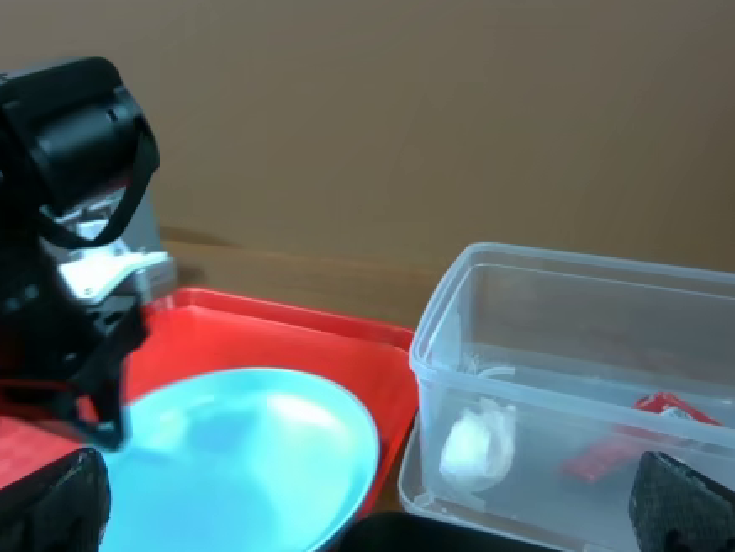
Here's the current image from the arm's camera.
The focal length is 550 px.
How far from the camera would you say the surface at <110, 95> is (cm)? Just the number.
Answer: 26.1
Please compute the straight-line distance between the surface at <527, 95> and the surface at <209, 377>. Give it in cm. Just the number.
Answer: 39.3
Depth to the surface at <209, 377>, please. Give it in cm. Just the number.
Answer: 42.0
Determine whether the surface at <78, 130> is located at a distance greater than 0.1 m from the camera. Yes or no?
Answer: Yes.
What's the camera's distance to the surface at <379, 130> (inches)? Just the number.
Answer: 23.1
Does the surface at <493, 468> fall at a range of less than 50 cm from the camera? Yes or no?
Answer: Yes.
